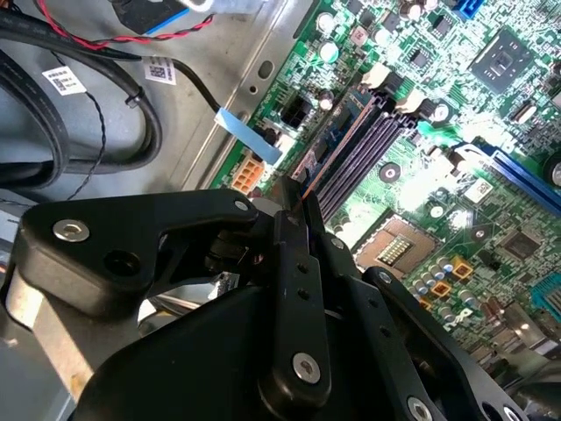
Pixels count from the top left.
Operator: How far away does the spot at (506, 139) sit from the point where this was shot? In centimeters, please. Number only.
Robot: 18
Operator: Give the depth of the spot at (408, 24) relative to the camera. In centimeters, please. Number only.
Robot: 16
Operator: Tell me how far into the scene the spot at (63, 269) sits, measured from the camera. In centimeters, please. Number only.
Robot: 6
Operator: I need to know if the spot at (258, 223) is closer than 20cm to the camera.
Robot: yep
